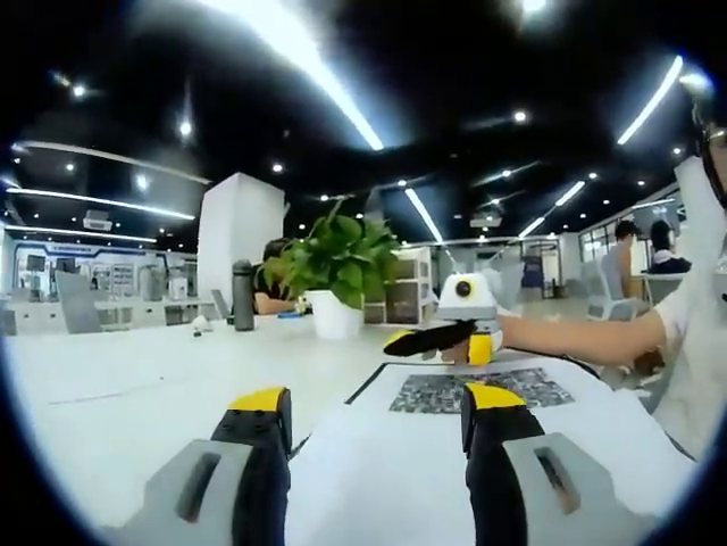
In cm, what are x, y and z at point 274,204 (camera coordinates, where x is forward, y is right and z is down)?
(363.5, -163.7, -123.7)

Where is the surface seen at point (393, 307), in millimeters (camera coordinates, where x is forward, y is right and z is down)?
(763, 66, 92)

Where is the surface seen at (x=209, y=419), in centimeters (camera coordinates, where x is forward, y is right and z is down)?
(17.8, -17.2, 14.8)

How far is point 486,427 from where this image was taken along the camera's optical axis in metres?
0.07

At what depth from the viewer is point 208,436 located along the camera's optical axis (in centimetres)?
14.8

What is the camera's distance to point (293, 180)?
393.8 cm

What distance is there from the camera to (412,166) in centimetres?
365.4

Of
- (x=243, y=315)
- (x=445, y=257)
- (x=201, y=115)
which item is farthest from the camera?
(x=445, y=257)

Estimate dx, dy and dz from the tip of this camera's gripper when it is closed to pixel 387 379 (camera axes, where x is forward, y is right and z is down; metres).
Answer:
(0.197, 0.024, 0.092)

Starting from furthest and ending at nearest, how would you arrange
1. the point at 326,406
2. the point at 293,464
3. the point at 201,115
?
the point at 201,115, the point at 326,406, the point at 293,464

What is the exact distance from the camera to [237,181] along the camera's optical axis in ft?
9.69

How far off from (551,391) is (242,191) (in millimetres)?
3836

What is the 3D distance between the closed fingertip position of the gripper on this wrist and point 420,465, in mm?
95

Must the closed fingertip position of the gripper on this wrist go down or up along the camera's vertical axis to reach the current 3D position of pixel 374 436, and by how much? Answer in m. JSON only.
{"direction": "down", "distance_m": 0.089}

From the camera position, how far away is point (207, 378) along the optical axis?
0.937 feet

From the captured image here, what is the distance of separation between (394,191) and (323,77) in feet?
10.39

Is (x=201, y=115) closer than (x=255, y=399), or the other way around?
(x=255, y=399)

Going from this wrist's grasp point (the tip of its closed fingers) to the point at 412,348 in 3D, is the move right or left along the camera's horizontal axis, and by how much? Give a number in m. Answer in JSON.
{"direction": "right", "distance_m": 0.049}

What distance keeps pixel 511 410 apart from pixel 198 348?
603 millimetres

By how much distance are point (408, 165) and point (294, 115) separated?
1.98 m

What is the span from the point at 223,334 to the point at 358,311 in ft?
1.41

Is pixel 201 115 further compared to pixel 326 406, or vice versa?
pixel 201 115

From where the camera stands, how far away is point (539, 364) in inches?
11.13

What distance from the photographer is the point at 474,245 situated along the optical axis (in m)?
5.41

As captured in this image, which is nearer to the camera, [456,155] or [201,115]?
[201,115]

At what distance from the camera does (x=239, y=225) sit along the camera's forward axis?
300.7 centimetres

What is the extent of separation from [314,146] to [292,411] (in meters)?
3.70
